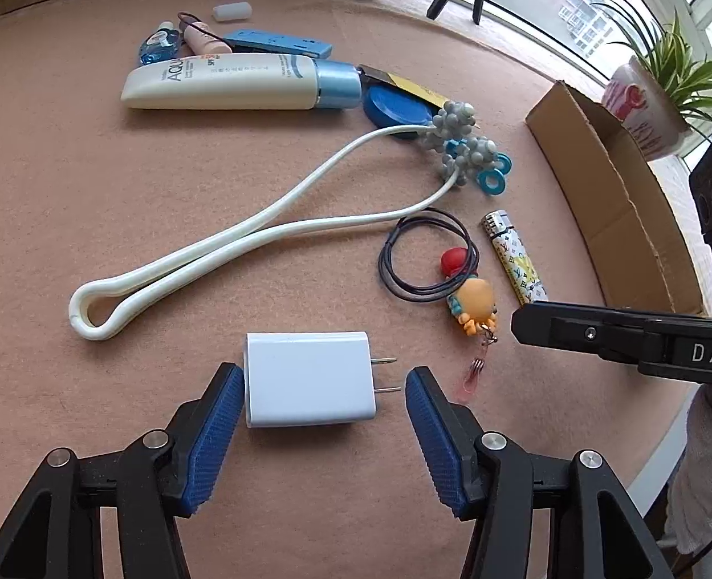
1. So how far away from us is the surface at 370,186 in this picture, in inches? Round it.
8
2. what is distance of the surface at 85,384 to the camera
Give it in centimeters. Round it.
11
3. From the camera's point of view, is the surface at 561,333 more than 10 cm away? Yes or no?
Yes.
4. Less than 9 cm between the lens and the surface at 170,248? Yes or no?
No.
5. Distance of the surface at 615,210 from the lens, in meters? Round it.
0.23
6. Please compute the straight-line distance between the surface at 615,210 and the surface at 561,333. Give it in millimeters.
174
